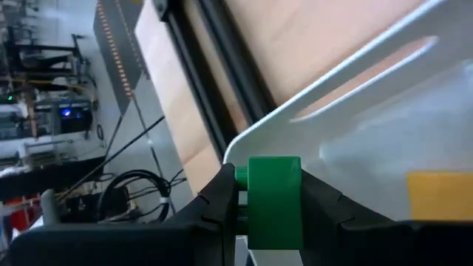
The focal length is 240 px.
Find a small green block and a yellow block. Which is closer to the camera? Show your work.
Small green block: at (274, 201), depth: about 8.1 cm
Yellow block: at (440, 196), depth: about 11.8 cm
Depths: 8.1 < 11.8
Closer: small green block
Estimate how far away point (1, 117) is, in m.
3.100
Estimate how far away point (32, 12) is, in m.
3.629
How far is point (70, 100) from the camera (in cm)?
358.5
